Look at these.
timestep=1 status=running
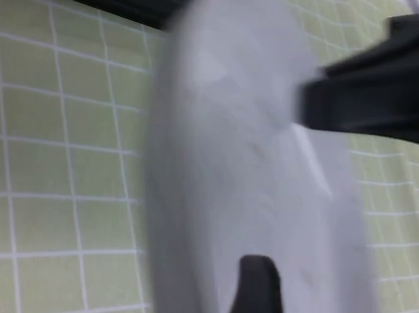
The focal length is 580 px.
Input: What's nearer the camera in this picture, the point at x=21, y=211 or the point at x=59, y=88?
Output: the point at x=21, y=211
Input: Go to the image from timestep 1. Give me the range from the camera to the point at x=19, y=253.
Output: 38.0 cm
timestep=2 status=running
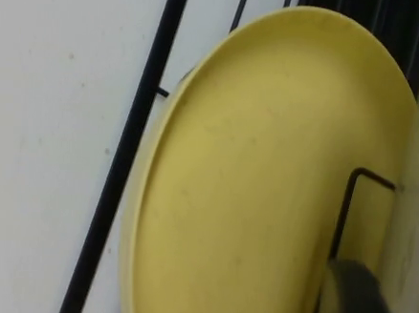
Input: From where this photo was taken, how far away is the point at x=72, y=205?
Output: 29.1 cm
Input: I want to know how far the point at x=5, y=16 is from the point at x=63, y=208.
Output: 9.6 cm
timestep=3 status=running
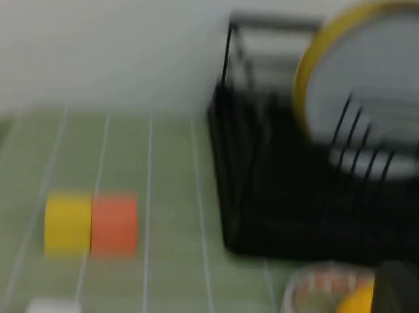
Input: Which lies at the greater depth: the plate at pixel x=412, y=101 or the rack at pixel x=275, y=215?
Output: the plate
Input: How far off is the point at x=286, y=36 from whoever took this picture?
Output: 71.0 cm
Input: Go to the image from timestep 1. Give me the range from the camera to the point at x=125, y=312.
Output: 41.8 cm
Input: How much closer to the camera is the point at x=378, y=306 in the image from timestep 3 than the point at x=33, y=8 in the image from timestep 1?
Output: 36.3 cm
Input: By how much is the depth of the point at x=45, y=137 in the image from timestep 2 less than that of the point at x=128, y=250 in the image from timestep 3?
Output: 21.1 cm
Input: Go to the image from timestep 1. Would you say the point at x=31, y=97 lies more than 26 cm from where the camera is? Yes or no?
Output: yes
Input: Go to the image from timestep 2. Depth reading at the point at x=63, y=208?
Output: 28.8 cm
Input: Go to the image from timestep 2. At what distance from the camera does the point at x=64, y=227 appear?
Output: 28.9 cm
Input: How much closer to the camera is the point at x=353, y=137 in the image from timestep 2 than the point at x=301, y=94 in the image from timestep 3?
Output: 32.7 cm
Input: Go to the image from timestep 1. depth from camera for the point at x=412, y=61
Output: 26.9 cm
